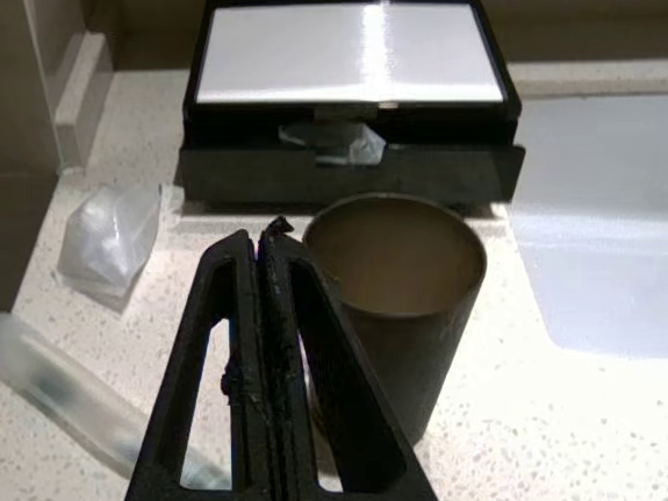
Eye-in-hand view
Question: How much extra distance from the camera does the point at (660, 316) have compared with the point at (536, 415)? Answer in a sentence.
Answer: The gap is 26.5 cm.

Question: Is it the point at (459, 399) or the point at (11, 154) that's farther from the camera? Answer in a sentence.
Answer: The point at (11, 154) sits farther back.

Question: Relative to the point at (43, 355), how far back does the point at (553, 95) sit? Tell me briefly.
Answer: Just about 27.7 cm.

